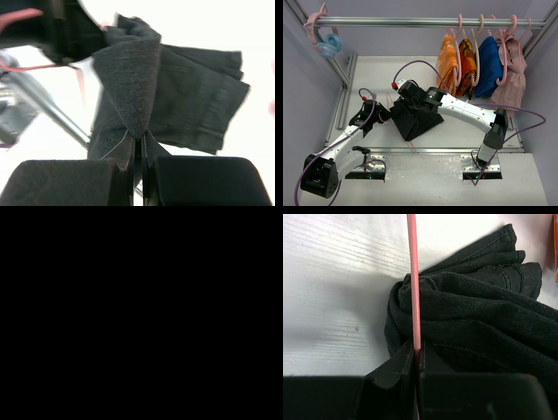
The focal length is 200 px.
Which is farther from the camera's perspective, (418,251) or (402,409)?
(418,251)

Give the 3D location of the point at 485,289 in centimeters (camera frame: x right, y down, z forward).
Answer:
(5.4, -2.3, 16.5)

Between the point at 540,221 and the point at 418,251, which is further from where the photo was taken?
the point at 540,221

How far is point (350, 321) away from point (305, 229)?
0.082 m

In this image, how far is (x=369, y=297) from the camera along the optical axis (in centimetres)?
19.6

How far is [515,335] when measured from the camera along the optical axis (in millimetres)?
132

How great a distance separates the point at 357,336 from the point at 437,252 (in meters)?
0.131

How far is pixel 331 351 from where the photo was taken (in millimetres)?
185

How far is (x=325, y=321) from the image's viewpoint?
0.177 metres

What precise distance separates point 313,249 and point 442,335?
12.4 centimetres

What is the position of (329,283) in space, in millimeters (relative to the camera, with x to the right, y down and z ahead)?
(-78, -29, 173)

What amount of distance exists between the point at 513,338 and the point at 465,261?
0.148 metres

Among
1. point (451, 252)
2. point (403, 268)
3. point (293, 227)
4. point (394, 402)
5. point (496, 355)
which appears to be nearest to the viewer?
point (394, 402)

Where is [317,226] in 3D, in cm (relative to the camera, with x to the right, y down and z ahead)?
(-8.2, -7.2, 16.0)

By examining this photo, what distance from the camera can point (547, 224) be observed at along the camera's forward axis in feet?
1.223

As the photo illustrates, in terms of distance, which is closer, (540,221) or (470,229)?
(470,229)

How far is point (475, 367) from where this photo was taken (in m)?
0.133

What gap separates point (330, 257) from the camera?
170mm

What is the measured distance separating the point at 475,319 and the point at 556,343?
53 mm

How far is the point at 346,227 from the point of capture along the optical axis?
0.172 meters

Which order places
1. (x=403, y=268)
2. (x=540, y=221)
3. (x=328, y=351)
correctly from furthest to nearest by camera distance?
(x=540, y=221) → (x=403, y=268) → (x=328, y=351)

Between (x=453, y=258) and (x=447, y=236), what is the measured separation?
0.027m

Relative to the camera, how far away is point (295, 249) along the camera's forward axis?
15.5 cm
